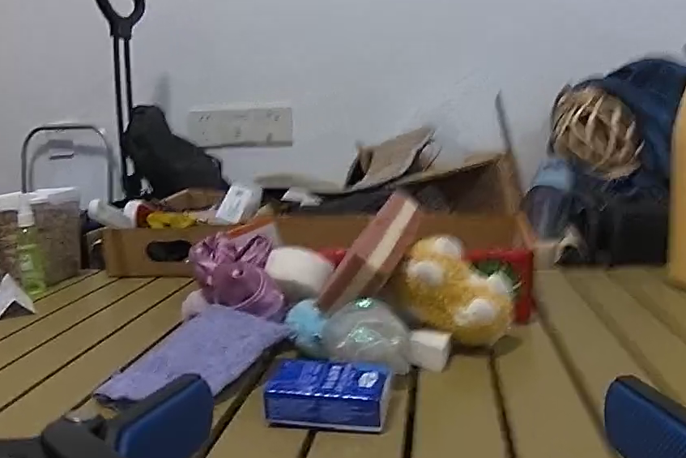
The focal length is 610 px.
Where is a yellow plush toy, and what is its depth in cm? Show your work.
Location: (438, 288)
Edge pixels: (405, 257), (507, 329)
Size in pixels = sqrt((507 - 405)^2 + (329 - 257)^2) = 125 px
True size ≈ 9.7 cm
Distance from the camera = focal length * true size / size in pixels = 610 * 9.7 / 125 = 47.3 cm
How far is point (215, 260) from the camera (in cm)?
49.7
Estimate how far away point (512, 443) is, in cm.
33.5
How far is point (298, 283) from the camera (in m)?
0.496
